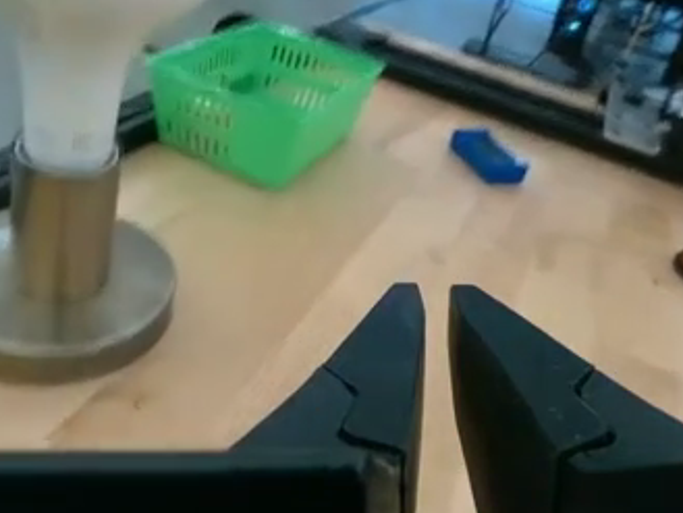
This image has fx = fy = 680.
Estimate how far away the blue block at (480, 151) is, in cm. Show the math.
Actual size ≈ 6.7 cm
Edges: (456, 130), (518, 183)
Apparent size = √((518 − 456)² + (183 − 130)²) = 82 px
Depth = focal length × actual size / apparent size = 680 × 6.7 / 82 = 55.6 cm
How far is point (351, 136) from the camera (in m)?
0.524
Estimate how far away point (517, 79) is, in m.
0.708
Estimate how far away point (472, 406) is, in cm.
8.9
